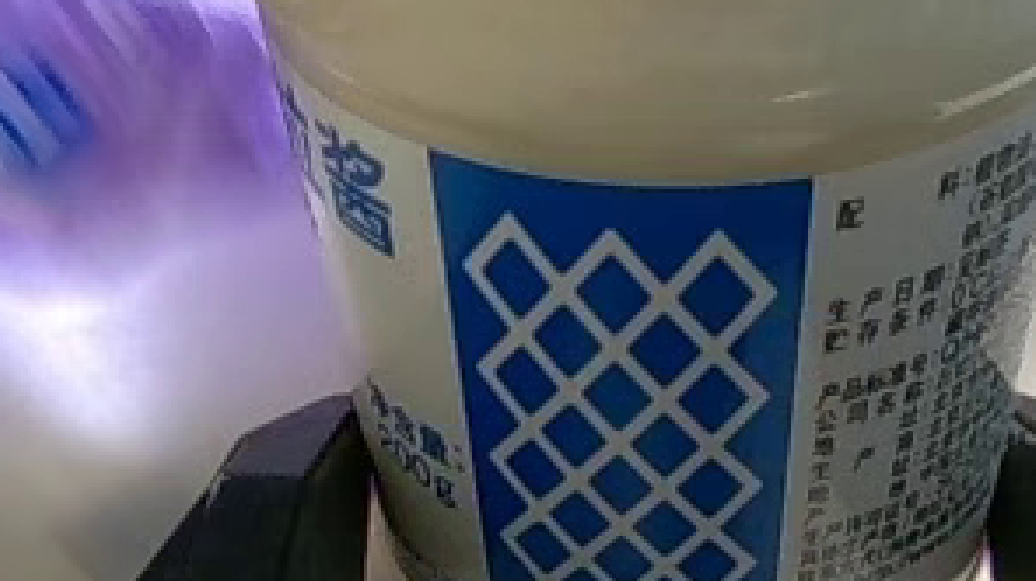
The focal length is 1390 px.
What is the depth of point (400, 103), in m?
0.07
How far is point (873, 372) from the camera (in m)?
0.08
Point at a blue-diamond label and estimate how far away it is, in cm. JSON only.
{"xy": [691, 421], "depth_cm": 8.3}
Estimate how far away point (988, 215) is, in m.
0.08
